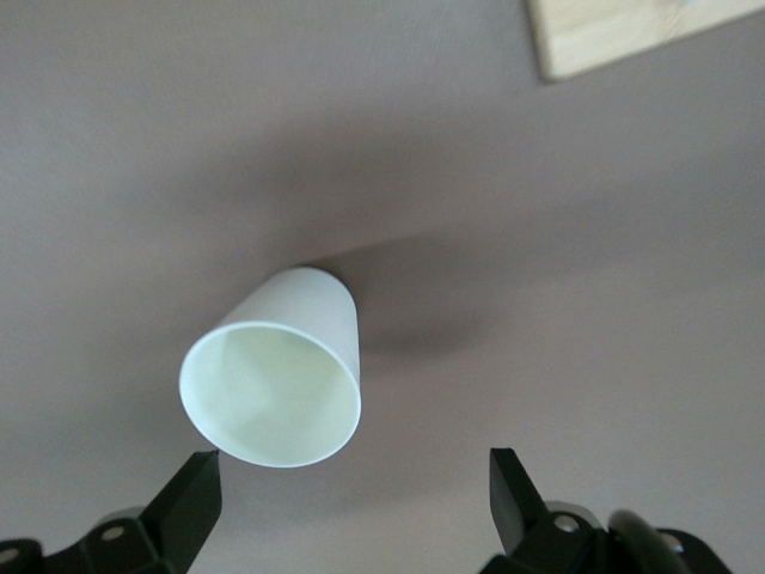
* **the cup separation from fingertips (centimetres):** 9.0
